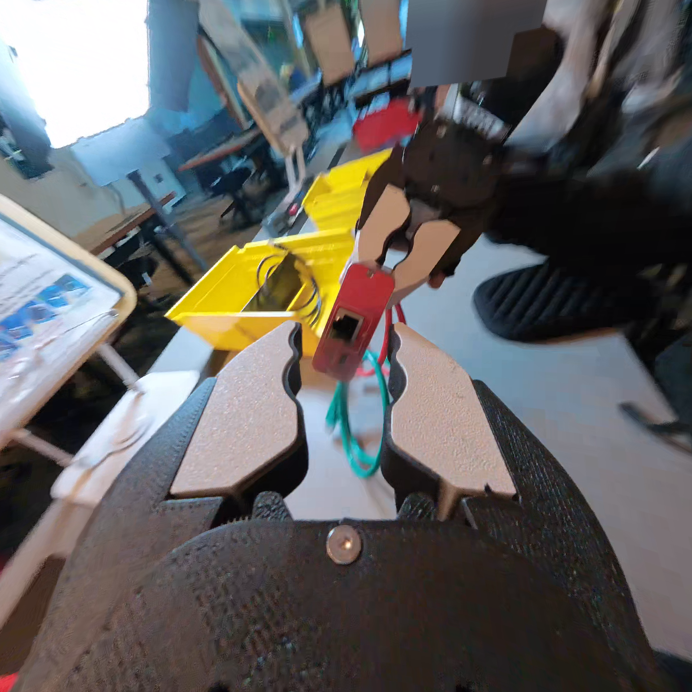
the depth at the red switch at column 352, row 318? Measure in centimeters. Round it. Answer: 14 centimeters
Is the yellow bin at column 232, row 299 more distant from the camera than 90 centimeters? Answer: nope
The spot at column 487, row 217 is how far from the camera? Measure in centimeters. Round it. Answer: 21 centimeters
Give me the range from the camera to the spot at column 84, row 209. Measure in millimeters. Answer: 4164 millimeters
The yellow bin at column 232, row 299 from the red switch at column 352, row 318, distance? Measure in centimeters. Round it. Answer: 53 centimeters
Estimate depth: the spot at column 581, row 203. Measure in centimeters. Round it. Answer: 28 centimeters
